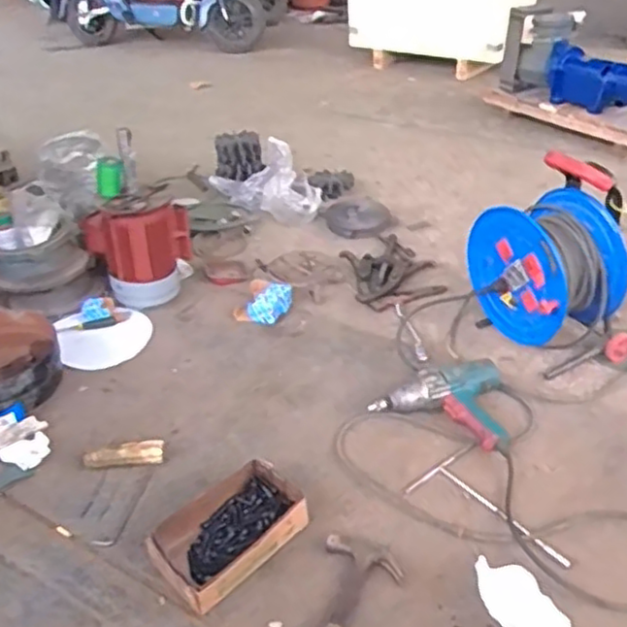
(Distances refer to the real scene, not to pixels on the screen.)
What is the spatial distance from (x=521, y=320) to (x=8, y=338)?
1.108m

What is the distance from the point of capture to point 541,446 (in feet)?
4.266

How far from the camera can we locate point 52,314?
67.52 inches

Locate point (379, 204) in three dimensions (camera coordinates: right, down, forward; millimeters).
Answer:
(201, -335, 2128)

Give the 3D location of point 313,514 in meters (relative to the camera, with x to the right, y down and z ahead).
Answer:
(0.001, 0.343, 1.203)

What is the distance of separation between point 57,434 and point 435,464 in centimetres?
72.8

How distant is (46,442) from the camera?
134.2 centimetres

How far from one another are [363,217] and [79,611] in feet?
4.075

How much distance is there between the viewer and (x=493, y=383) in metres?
1.406

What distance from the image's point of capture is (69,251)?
64.78 inches

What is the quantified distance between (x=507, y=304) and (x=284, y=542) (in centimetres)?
70.7

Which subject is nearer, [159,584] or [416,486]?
[159,584]

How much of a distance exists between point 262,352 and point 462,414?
19.07 inches

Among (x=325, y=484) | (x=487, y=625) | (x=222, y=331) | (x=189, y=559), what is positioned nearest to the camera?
(x=487, y=625)

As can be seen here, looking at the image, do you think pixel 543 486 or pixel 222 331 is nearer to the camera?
pixel 543 486

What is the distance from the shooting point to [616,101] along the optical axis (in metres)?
2.588

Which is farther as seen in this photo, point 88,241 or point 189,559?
point 88,241

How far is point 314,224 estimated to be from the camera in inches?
79.80

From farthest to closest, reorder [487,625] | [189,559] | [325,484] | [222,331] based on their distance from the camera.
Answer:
1. [222,331]
2. [325,484]
3. [189,559]
4. [487,625]

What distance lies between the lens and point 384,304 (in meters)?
1.722

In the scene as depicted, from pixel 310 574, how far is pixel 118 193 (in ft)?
3.219

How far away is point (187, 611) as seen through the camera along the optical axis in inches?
41.46

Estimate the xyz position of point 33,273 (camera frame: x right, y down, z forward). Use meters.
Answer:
(-0.647, -0.094, 1.623)
